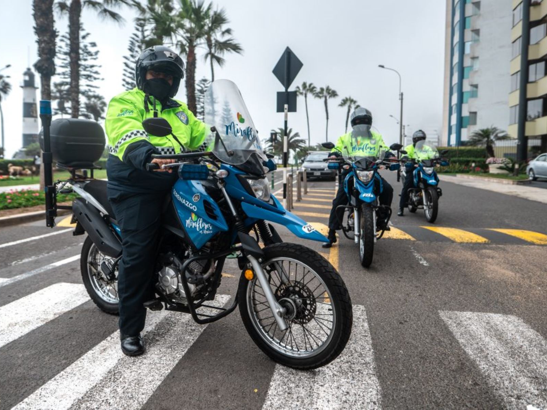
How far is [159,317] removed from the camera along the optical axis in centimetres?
364

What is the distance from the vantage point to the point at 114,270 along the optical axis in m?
3.47

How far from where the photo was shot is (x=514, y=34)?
3631 centimetres

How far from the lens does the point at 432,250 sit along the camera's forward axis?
6287 millimetres

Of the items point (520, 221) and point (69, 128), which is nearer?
point (69, 128)

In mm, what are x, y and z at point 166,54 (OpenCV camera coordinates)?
(-726, -1022, 2928)

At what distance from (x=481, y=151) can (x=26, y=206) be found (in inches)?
1454

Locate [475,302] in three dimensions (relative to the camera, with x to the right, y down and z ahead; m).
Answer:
(1.87, 0.91, 4.02)

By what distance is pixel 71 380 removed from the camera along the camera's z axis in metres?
2.63

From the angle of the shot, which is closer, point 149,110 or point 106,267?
point 149,110

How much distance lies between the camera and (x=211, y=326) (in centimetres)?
344

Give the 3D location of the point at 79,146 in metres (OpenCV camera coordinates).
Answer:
(-1.72, -0.51, 3.82)

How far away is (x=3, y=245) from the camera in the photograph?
256 inches

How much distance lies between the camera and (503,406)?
7.70 feet

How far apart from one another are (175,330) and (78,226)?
4.16 feet

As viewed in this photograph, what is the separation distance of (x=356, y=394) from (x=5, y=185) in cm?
2170

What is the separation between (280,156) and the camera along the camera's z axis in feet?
224

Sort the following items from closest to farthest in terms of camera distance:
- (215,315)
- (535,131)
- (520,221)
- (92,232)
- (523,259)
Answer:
1. (215,315)
2. (92,232)
3. (523,259)
4. (520,221)
5. (535,131)

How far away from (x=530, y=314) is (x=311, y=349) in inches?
84.3

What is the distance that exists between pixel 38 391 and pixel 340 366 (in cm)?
182

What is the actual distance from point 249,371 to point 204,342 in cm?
54

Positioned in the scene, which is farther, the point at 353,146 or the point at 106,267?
the point at 353,146

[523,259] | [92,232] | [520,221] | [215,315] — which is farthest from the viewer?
[520,221]
